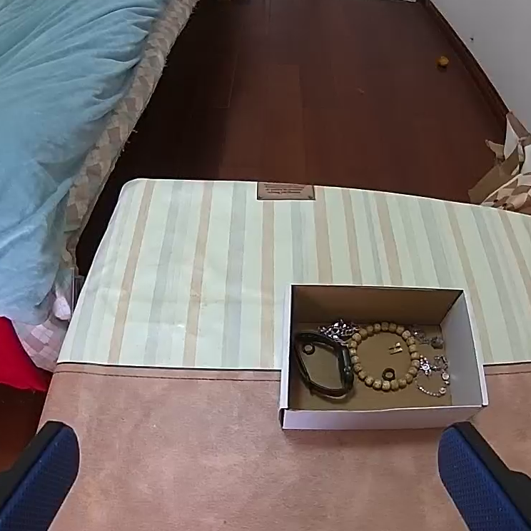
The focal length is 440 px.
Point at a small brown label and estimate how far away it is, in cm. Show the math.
Location: (266, 190)
Edges: (257, 191), (314, 191)
Size in the image = 314 - 257 = 57 px
Real size ≈ 7.5 cm
Distance from the camera = focal length × real size / size in the image = 440 × 7.5 / 57 = 57.9 cm
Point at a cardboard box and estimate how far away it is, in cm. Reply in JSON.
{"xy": [310, 306], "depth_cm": 43.2}
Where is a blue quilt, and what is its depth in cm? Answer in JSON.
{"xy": [4, 48], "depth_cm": 62.1}
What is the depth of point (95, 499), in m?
0.370
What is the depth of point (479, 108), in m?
1.397
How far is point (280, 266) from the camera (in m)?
0.502
